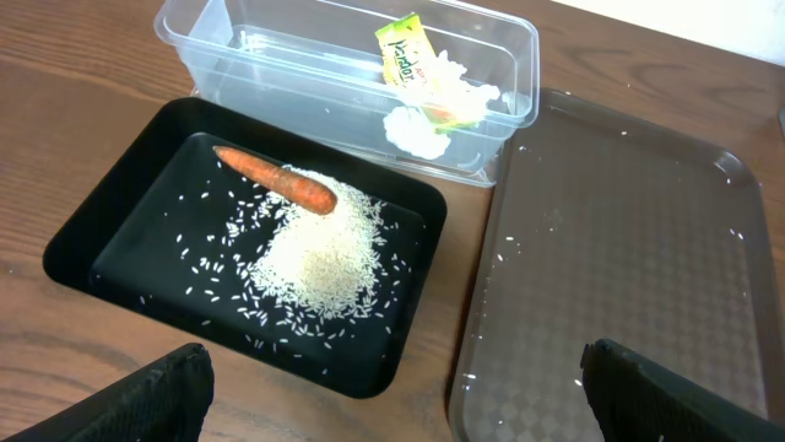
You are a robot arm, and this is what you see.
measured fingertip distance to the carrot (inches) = 10.9
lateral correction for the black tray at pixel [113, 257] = left
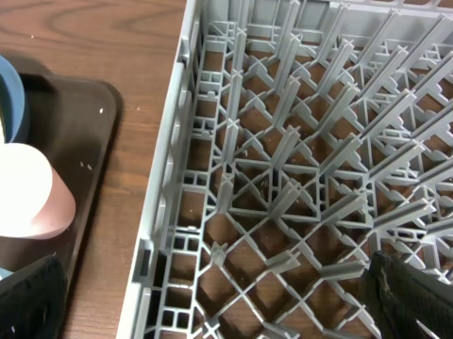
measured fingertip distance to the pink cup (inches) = 8.2
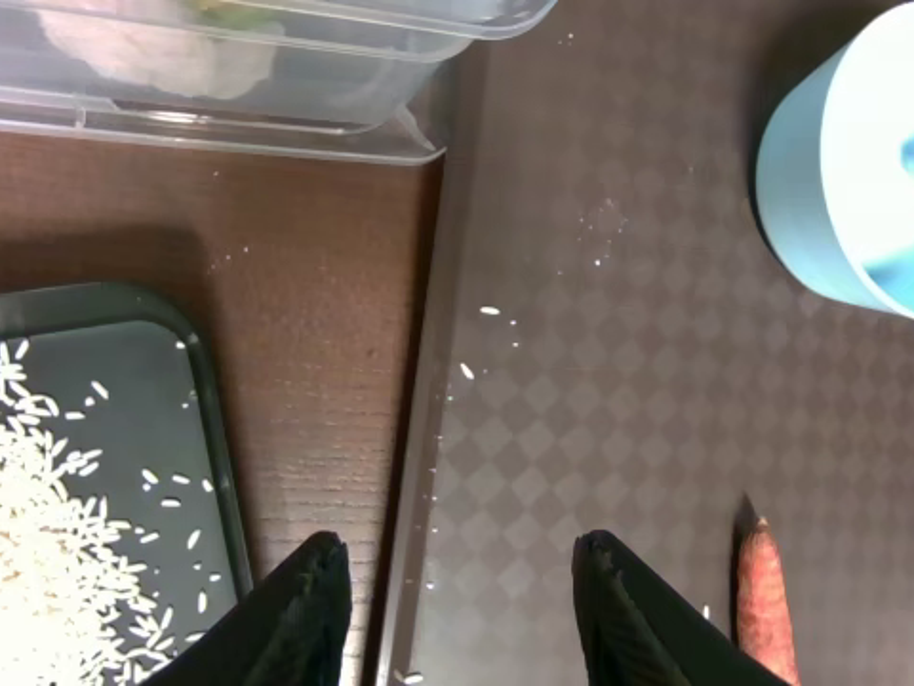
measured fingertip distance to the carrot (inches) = 8.3
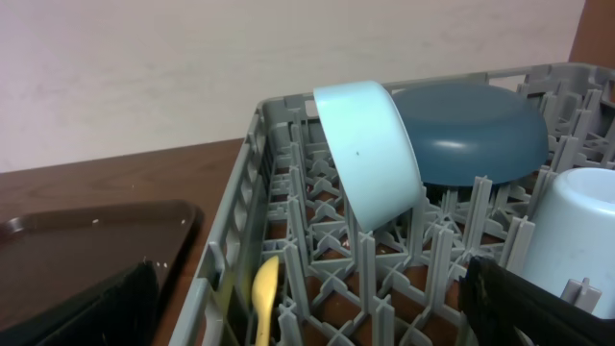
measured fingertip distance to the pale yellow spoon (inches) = 6.9
